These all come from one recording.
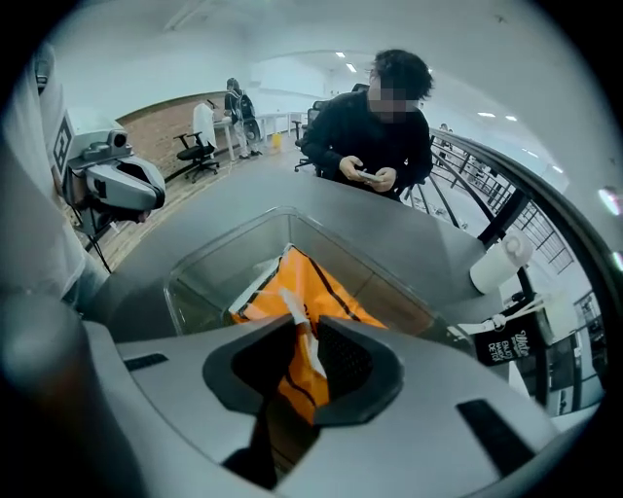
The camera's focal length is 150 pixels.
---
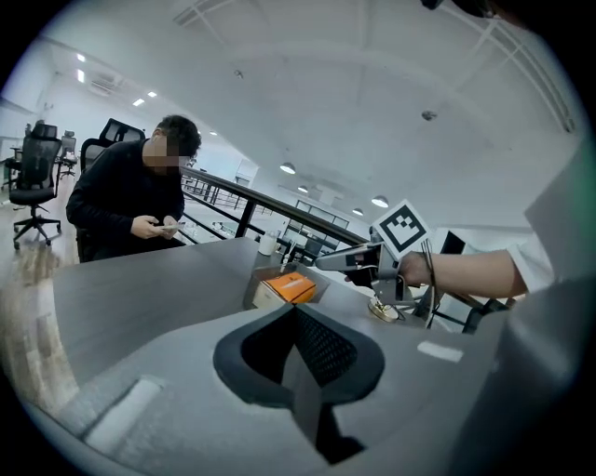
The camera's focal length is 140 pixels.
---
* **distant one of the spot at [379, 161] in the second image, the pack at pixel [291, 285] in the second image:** the spot at [379, 161] in the second image
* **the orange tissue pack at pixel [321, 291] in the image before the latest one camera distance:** 12.4 cm
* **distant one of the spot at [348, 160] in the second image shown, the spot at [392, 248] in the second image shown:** the spot at [348, 160] in the second image shown
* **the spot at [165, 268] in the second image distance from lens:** 27.5 cm
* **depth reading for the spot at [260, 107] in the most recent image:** 258.0 cm
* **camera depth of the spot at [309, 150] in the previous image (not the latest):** 62.7 cm
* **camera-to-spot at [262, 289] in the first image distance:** 12.5 cm
